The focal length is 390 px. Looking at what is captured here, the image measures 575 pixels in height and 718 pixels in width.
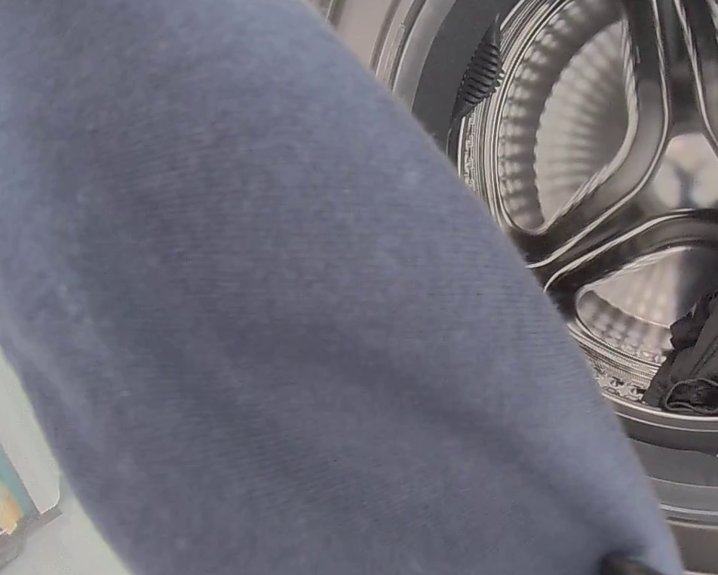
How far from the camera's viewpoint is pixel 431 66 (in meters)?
0.189

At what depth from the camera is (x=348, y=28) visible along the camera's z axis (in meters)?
0.213

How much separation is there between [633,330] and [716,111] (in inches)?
10.21

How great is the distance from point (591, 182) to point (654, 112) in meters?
0.102

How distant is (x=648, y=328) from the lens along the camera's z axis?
0.375 metres

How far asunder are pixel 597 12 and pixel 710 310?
32.9 cm

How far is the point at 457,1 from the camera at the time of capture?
0.529 feet

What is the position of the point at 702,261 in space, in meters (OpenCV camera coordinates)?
(0.350, -0.043, 0.313)

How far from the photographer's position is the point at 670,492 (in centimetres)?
14.9

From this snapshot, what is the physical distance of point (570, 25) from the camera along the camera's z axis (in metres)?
0.349

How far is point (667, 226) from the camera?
0.334 metres

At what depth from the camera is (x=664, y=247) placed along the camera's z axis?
34.4 centimetres

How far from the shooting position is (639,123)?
1.064 feet

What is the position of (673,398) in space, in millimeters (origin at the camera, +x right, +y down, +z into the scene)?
(222, 73, 214)

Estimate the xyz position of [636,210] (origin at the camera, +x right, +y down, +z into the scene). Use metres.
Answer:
(0.289, -0.094, 0.353)

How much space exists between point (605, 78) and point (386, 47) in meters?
0.295
